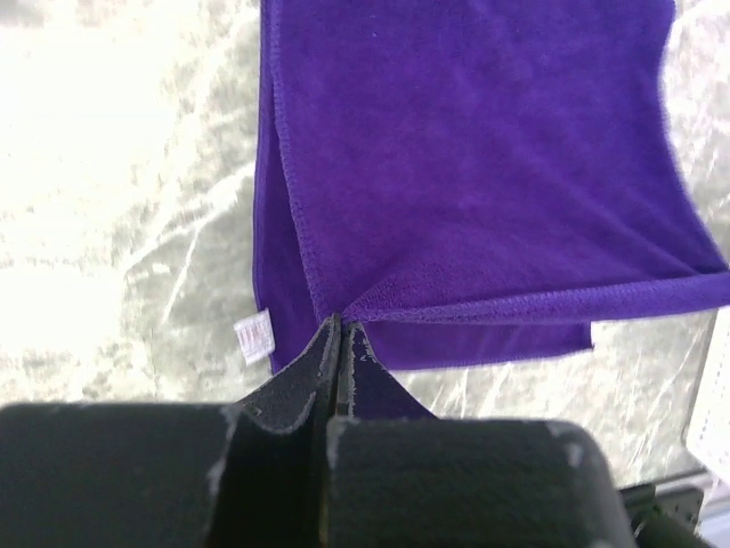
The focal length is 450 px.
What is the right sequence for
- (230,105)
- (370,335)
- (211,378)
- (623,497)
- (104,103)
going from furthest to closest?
(623,497)
(370,335)
(211,378)
(230,105)
(104,103)

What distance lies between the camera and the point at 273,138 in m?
0.25

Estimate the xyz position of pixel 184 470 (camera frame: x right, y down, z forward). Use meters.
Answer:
(-0.012, 0.014, 0.031)

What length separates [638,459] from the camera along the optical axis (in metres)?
0.47

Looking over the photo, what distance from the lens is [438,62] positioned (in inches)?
10.83

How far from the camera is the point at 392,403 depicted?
3.21 inches

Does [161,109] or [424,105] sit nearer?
[161,109]

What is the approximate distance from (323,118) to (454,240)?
0.11 m

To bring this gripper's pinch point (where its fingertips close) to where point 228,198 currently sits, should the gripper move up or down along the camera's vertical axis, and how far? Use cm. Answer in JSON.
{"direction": "up", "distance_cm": 6.2}

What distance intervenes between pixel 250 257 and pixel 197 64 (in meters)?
0.11

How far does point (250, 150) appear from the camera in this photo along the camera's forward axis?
252 millimetres

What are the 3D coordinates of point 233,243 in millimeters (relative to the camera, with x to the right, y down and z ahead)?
(-75, -19, 259)

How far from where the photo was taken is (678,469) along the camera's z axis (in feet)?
1.66

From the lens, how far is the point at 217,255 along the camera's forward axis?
0.26 m

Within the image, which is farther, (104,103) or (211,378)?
(211,378)

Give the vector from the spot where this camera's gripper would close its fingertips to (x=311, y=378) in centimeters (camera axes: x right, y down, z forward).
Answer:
(-0.5, 0.4, -5.6)

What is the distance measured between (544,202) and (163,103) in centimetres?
24.7

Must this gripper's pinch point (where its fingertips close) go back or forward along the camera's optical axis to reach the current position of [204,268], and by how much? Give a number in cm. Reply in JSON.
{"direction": "forward", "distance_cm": 10.6}

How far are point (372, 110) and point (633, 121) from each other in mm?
214

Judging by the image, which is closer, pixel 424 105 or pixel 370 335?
pixel 424 105

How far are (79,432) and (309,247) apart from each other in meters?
0.23

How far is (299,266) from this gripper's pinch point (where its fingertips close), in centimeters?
12.8

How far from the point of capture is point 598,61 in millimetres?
322

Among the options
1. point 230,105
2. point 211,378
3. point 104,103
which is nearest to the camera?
point 104,103

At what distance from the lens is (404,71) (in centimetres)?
26.8

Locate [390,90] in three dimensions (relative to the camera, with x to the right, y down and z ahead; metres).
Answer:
(0.016, -0.112, 0.267)

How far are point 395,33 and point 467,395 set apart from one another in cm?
26.3
